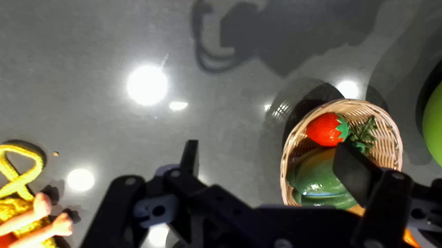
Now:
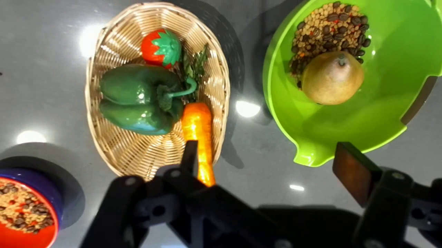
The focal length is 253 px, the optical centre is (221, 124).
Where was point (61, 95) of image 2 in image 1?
[234, 178]
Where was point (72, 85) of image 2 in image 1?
[243, 169]
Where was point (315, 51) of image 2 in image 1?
out of view
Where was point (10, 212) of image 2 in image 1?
out of view
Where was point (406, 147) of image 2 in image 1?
out of view
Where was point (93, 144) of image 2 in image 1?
hidden
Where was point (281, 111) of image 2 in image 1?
out of view
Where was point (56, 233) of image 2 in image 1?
out of view
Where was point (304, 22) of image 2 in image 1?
out of view
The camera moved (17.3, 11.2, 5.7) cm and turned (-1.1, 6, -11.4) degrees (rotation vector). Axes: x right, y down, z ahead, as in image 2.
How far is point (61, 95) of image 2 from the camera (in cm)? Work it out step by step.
Same point in image 1: (234, 178)
Lens distortion: small
Without the rotation = (234, 178) rotated by (1.1, -6, 11.4) degrees = (197, 172)
Parallax in x = 197 - 61 = 136 px
Pixels from centre = 197 - 221 = -24 px
Depth = (focal length * move right - pixels from centre * move ahead) / parallax = (253 * 17.3 - (-24) * 5.7) / 136 = (4376.9 - (-136.8)) / 136 = 4513.7 / 136 = 33.2 cm
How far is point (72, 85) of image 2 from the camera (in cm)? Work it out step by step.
Same point in image 1: (243, 169)
Lens distortion: small
Without the rotation = (243, 169) rotated by (1.1, -6, 11.4) degrees = (208, 165)
Parallax in x = 208 - 72 = 136 px
Pixels from centre = 208 - 221 = -13 px
Depth = (focal length * move right - pixels from centre * move ahead) / parallax = (253 * 17.3 - (-13) * 5.7) / 136 = (4376.9 - (-74.1)) / 136 = 4451 / 136 = 32.7 cm
